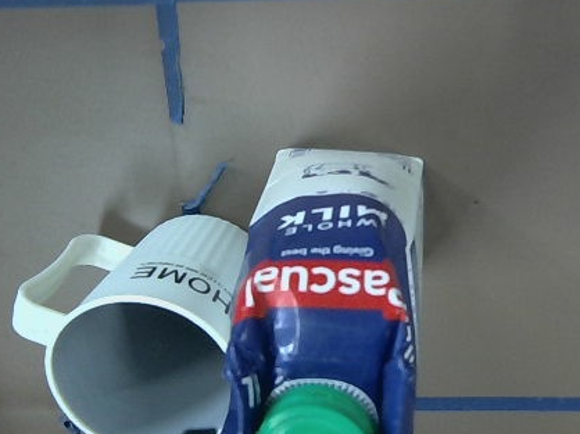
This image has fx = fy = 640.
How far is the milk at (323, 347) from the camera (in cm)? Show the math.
Real size ≈ 5.0 cm
Opposite edges: (227, 340), (417, 354)
Apparent size = √((417 - 227)² + (354 - 340)²) = 191 px
Distance = focal length × real size / apparent size = 640 × 5.0 / 191 = 16.8 cm
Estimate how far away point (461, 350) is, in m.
0.371
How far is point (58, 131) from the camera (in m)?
0.331
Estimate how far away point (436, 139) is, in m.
0.326
